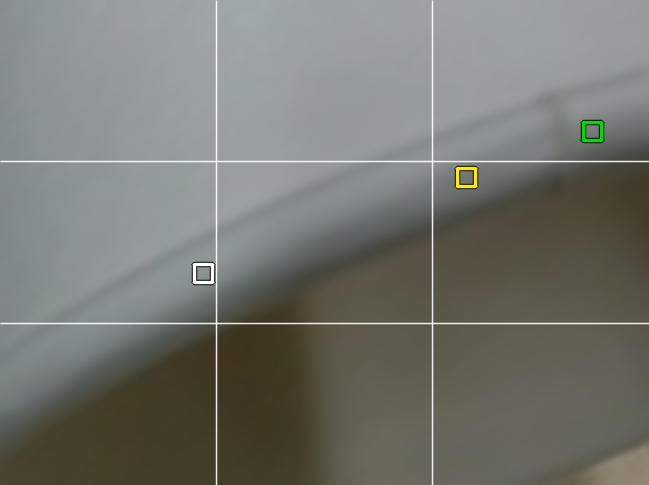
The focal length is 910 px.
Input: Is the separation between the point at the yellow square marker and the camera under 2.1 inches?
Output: Yep.
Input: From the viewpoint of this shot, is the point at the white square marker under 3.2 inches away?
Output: Yep.
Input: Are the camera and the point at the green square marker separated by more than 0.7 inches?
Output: Yep.
